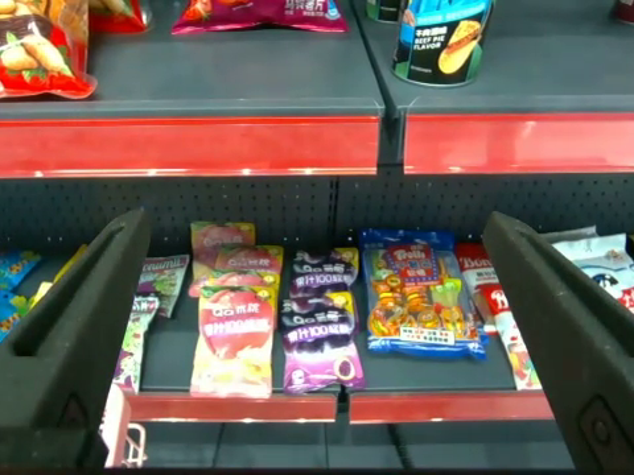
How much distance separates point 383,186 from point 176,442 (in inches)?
27.45

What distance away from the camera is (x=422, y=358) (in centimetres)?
61.9

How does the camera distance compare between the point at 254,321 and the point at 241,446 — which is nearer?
the point at 254,321

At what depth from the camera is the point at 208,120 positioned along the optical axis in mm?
289

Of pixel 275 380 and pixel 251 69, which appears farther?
pixel 275 380

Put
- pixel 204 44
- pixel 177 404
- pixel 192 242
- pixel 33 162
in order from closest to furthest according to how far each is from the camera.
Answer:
pixel 33 162 → pixel 204 44 → pixel 177 404 → pixel 192 242

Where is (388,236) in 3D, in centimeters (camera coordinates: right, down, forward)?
(12.2, 0.0, 75.0)

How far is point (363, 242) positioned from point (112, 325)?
65.6 centimetres

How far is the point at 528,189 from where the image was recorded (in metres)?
0.739

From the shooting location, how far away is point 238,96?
302mm

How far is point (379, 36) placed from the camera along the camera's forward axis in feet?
1.344

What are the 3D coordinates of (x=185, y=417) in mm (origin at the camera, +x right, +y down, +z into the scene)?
(-183, 252, 582)

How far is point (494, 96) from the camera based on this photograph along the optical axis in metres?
0.303

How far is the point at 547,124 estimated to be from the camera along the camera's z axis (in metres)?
0.296

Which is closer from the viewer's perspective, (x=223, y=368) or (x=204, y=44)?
(x=204, y=44)

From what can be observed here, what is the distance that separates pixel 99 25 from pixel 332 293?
0.466m

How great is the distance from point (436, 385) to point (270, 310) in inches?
9.97

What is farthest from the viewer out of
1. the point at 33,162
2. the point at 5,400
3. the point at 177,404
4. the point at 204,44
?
the point at 177,404

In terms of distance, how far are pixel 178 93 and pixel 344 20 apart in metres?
0.196

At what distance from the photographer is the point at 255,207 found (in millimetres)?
727

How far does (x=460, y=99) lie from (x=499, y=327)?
1.462ft

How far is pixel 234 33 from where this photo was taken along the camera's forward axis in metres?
0.417

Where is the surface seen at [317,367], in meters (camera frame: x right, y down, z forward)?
(0.000, 0.180, 0.592)
